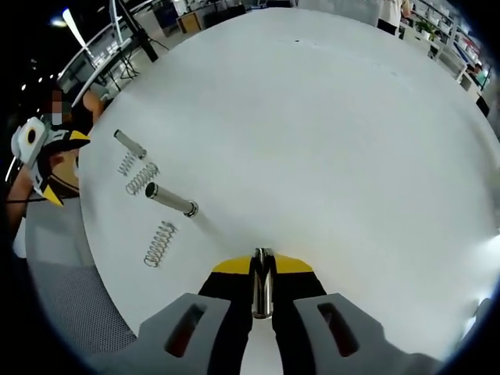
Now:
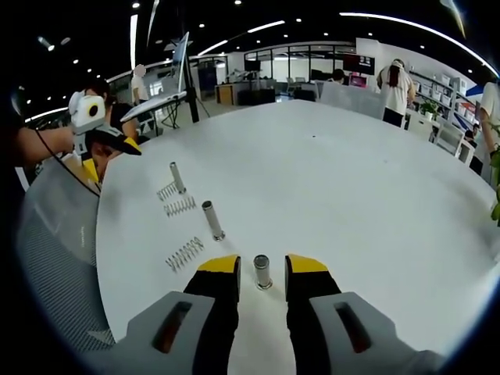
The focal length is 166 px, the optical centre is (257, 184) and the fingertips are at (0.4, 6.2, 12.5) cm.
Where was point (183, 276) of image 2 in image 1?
[167, 274]
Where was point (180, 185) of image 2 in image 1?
[137, 150]
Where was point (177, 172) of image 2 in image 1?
[127, 138]
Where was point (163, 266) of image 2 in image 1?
[145, 264]
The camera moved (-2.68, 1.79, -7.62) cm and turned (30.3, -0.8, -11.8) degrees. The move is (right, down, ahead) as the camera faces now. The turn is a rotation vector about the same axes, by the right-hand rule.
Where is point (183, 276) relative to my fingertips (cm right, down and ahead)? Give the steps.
Same point in image 1: (167, 274)
Lens distortion: noticeable, but triangulation still works here
Corrected for the turn = (167, 274) rotated by (-30.3, 0.8, 11.8) degrees = (78, 410)
Disparity in y = 410 - 276 = 134 px
Pixels from centre = 410 - 184 = 226 px
Depth = (focal length × move down - pixels from centre × move ahead) / disparity = (166 × 1.79 - 226 × (-7.62)) / 134 = (297.14 - (-1722.12)) / 134 = 2019.26 / 134 = 15.1 cm
Right of the camera ≈ -8.3 cm
Down from the camera ≈ 10.4 cm
From the fingertips = (right, down, depth) - fingertips = (-8.3, 10.4, 15.1) - (0.4, 6.2, 12.5) = (-8.7, 4.2, 2.6) cm
Between the fingers? no
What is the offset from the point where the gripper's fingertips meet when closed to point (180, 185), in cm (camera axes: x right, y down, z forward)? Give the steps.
Same point in image 1: (137, 150)
Lens distortion: too large to triangulate
Depth ≈ 26.5 cm
Right of the camera ≈ -13.5 cm
Down from the camera ≈ 0.2 cm
From the fingertips = (right, down, depth) - fingertips = (-13.5, 0.2, 26.5) - (0.4, 6.2, 12.5) = (-13.9, -6.0, 14.0) cm
Between the fingers? no
